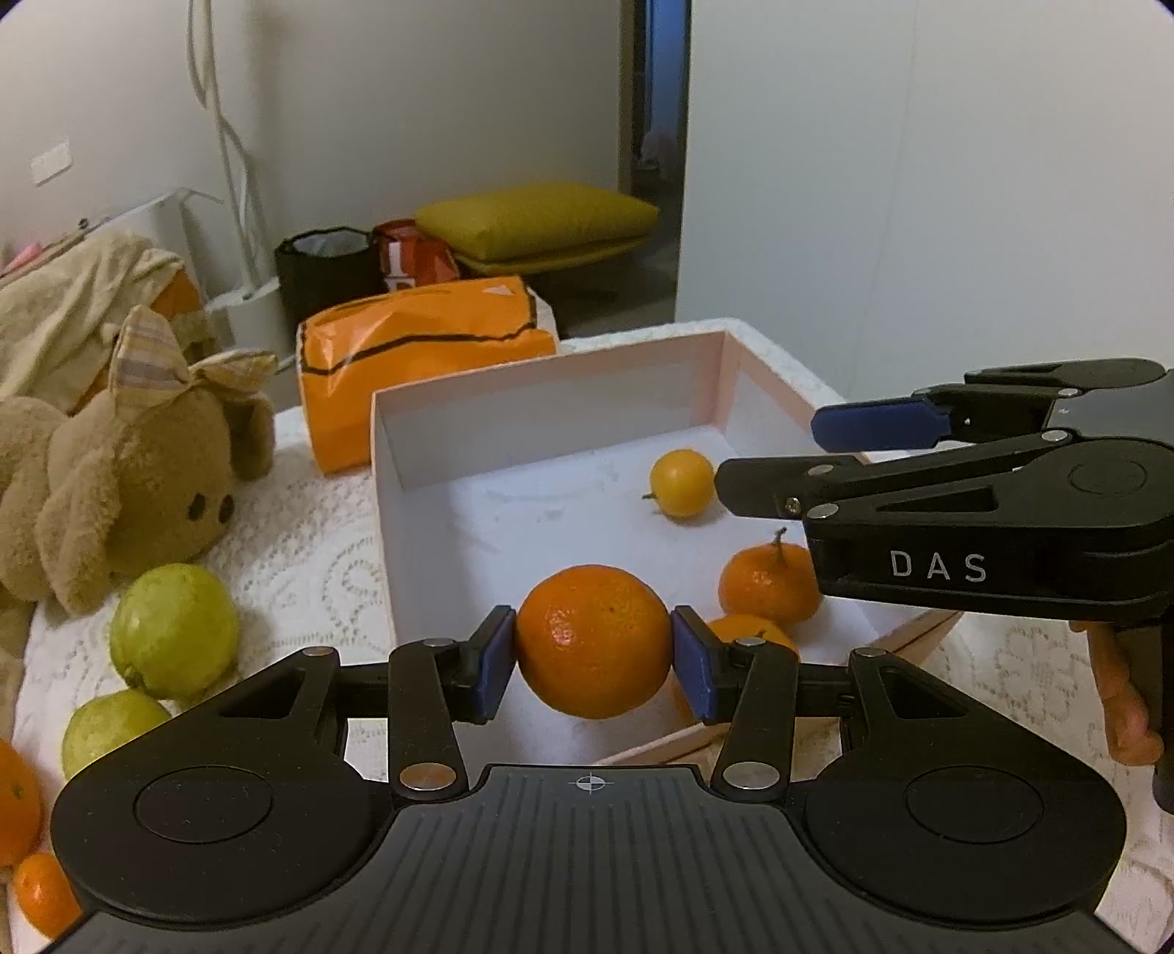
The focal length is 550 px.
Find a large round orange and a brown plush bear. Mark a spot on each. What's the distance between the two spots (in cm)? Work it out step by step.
Large round orange: at (593, 643), depth ~ 12.4 cm
Brown plush bear: at (119, 488), depth ~ 18.7 cm
Difference across the image ~ 22.3 cm
Depth difference = 18.7 - 12.4 = 6.3 cm
Total distance = sqrt(difference across the image**2 + depth difference**2) = sqrt(22.3**2 + 6.3**2) = 23.2 cm
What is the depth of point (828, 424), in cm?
19.3
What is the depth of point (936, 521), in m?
0.08
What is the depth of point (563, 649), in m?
0.12
